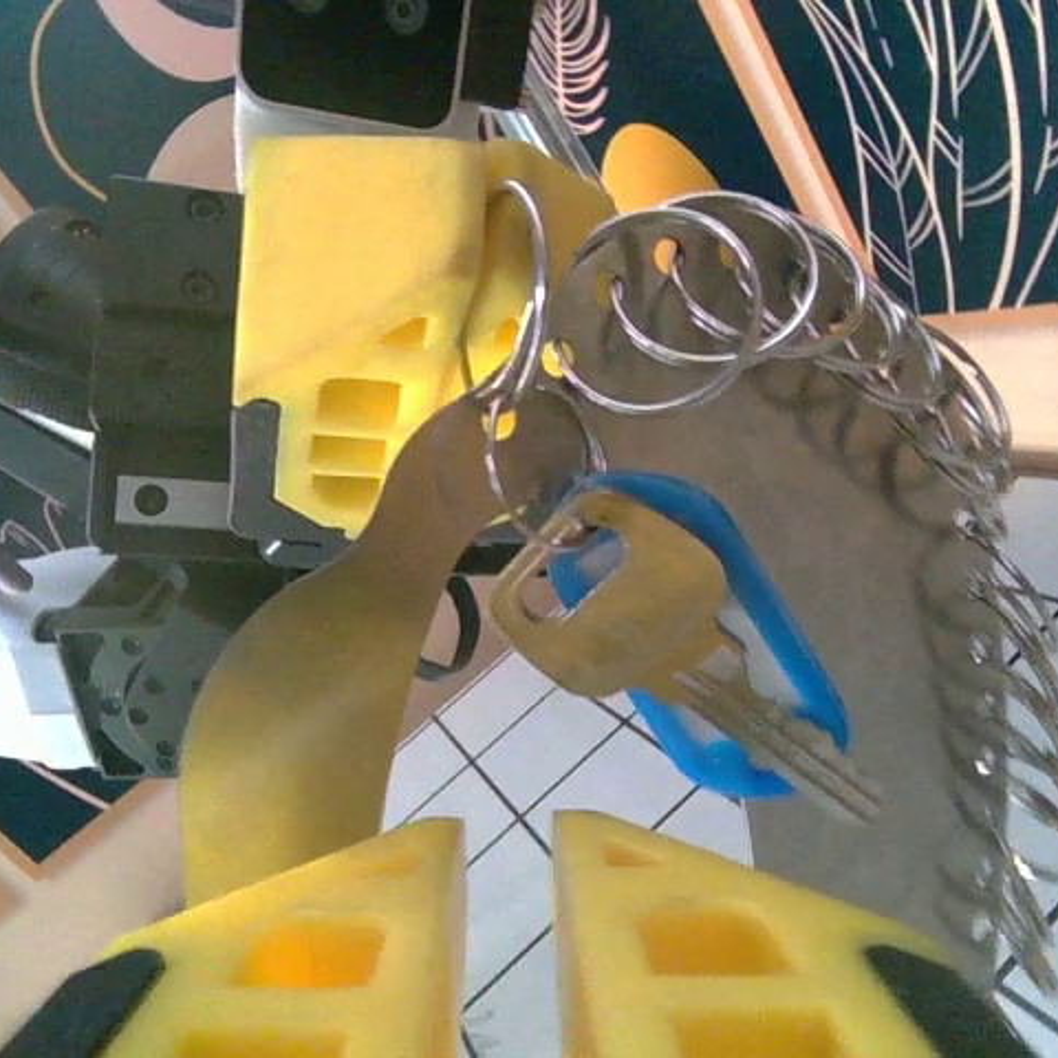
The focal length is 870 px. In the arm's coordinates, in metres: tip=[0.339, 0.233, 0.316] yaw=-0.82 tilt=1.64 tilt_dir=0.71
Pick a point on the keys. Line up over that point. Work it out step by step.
Keys: at (622, 607)
Where the gripper would land: below the picture
Offset right in the picture ≈ 0.023 m
Offset up in the picture ≈ 0.011 m
Picture right, in the arm's axes = (cos(yaw), sin(yaw)) = (cos(-0.82), sin(-0.82)) = (0.682, -0.731)
Picture up, in the arm's axes = (-sin(yaw), cos(yaw)) = (0.731, 0.682)
Move = offset right × picture right + offset up × picture up = 0.023 × (0.682, -0.731) + 0.011 × (0.731, 0.682) = (0.024, -0.009) m
New position = tip + move = (0.339, 0.233) + (0.024, -0.009) = (0.363, 0.224) m
Length of the move = √(0.024² + (-0.009)²) = 0.026 m
Lined up already (within 0.02 m)? 0.026 ≥ 0.02, so no
